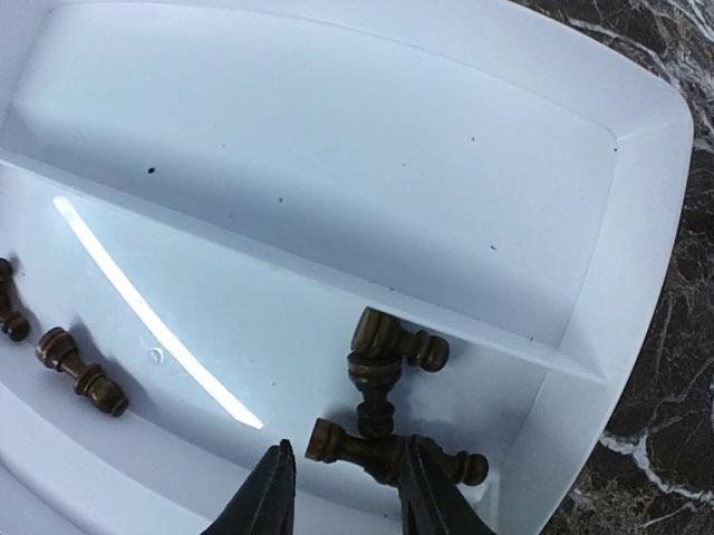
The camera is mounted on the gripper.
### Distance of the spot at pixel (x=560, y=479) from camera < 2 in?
no

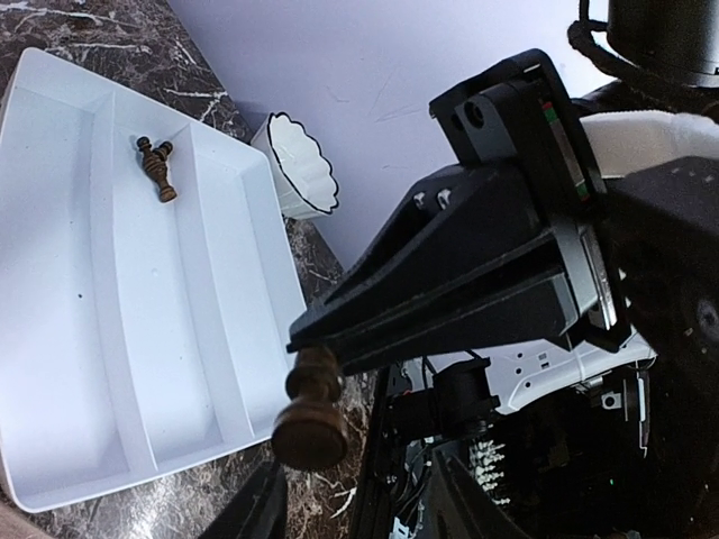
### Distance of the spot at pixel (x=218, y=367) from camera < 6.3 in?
no

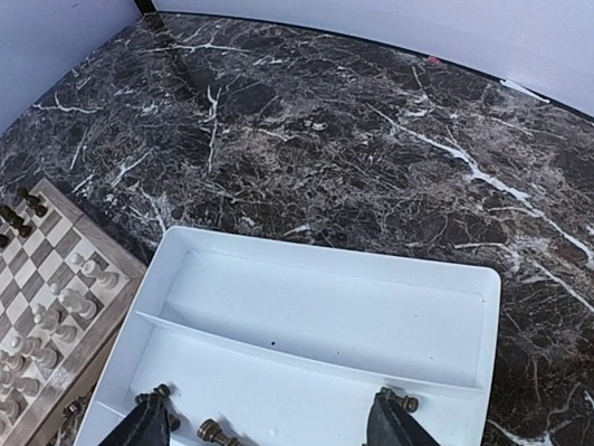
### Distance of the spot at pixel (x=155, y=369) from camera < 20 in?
yes

